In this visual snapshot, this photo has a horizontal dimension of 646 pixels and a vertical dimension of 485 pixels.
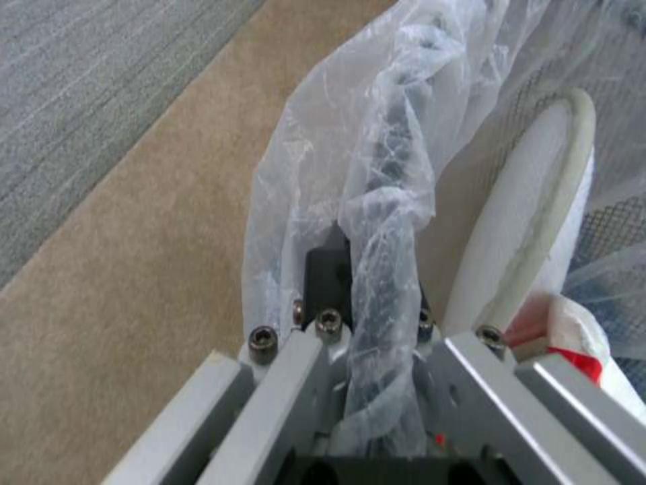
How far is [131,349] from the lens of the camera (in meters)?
0.400

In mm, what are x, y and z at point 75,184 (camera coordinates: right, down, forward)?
(-375, -67, 493)

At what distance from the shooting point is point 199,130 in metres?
0.582

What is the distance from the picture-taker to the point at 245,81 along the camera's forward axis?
662mm

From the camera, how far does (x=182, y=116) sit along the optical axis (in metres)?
0.589

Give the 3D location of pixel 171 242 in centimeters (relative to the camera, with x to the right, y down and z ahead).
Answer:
(-21.8, -0.2, 47.4)

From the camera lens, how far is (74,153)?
1.697 ft

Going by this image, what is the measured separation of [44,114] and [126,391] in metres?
0.409

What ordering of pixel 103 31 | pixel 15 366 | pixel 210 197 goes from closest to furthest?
pixel 15 366 → pixel 210 197 → pixel 103 31

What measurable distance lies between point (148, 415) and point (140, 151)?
0.325 m

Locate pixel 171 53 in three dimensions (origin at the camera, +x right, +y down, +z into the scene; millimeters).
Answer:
(-307, -292, 665)

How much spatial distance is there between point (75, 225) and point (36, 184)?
92 millimetres

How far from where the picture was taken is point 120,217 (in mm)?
478

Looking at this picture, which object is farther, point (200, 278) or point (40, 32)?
point (40, 32)

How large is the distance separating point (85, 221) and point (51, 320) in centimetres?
11.7

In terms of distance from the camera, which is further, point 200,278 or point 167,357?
point 200,278

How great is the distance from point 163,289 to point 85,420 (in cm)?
14.0

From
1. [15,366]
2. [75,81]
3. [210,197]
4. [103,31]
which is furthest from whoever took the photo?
[103,31]

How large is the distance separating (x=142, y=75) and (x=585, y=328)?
719 millimetres

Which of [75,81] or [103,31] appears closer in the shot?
[75,81]

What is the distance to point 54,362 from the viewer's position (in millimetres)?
378

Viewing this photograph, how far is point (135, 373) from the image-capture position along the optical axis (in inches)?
15.28

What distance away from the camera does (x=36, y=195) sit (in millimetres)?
474
